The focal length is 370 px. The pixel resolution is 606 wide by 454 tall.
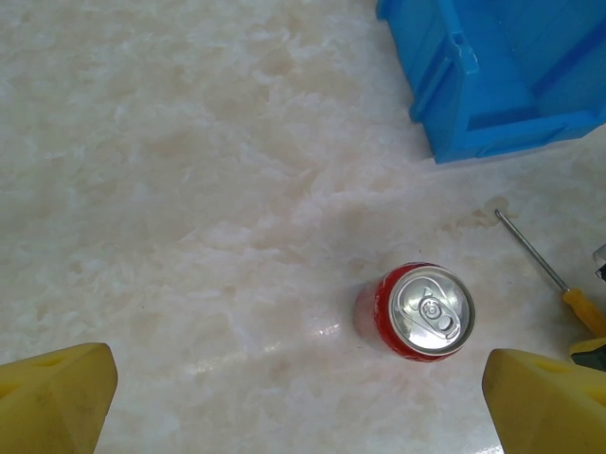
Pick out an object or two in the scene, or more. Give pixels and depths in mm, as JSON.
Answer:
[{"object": "red soda can", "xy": [426, 313], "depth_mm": 228}, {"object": "screwdriver", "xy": [554, 274], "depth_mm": 348}, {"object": "blue bin", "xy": [502, 77], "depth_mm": 407}]

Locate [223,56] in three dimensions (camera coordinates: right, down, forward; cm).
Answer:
(-8.1, -19.4, 41.4)

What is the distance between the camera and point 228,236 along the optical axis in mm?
359

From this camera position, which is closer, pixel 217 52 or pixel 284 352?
pixel 284 352

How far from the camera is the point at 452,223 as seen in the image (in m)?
0.36

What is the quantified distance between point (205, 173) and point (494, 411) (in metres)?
0.33

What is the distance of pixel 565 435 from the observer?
0.07m

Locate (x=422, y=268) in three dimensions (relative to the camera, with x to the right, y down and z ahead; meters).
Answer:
(0.080, 0.024, 0.237)

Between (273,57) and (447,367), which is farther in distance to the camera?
(273,57)

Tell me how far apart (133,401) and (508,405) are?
1.051 feet

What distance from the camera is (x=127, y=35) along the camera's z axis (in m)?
0.42

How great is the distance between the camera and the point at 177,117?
39.3cm

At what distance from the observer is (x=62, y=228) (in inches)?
14.18

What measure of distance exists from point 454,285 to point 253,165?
22.7cm

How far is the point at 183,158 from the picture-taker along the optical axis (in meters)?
0.38

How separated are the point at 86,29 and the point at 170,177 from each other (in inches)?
8.50

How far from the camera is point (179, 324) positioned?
1.106 ft

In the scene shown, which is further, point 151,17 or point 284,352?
point 151,17
